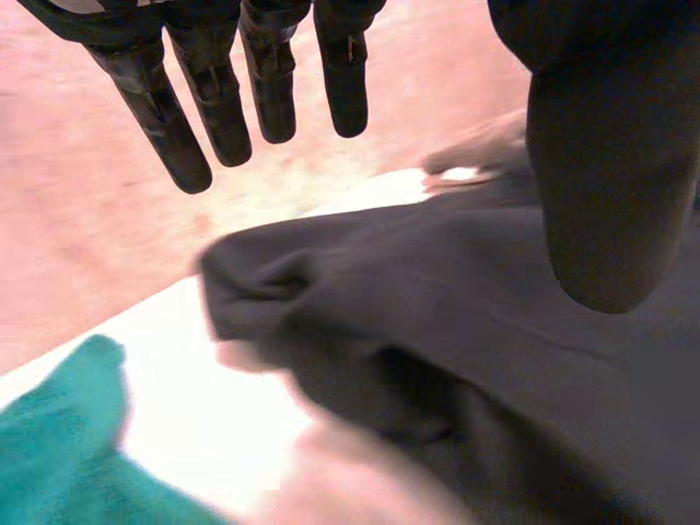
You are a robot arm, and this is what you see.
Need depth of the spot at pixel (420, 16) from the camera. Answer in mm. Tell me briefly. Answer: The depth is 1031 millimeters.
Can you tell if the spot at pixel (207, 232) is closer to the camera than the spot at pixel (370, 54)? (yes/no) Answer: yes
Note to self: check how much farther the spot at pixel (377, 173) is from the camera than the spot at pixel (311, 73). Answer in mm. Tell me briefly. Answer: Roughly 140 millimeters farther from the camera.
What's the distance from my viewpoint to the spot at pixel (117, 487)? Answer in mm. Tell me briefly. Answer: Depth: 258 millimeters.
